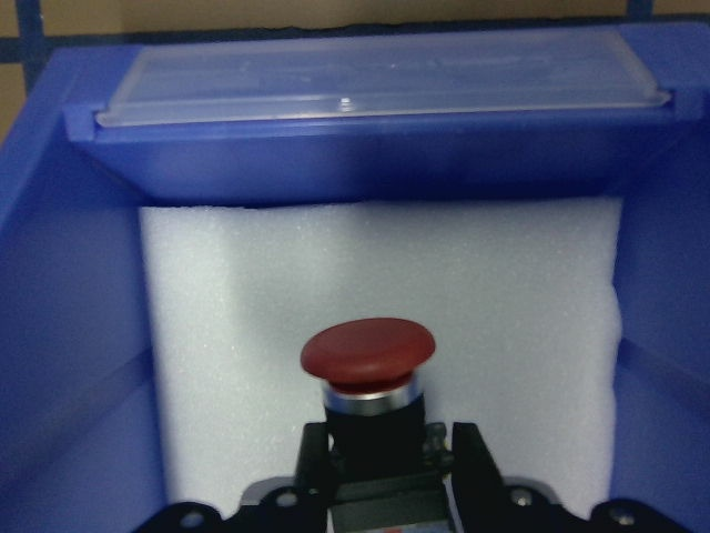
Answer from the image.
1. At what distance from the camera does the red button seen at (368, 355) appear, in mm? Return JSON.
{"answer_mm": 148}
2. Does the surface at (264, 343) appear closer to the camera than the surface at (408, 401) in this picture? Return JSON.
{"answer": false}
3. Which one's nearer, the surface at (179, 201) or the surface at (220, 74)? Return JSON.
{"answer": "surface at (220, 74)"}
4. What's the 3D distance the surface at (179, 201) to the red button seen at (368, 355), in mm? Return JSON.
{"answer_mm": 90}
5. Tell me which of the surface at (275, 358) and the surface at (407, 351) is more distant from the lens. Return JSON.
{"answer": "surface at (275, 358)"}
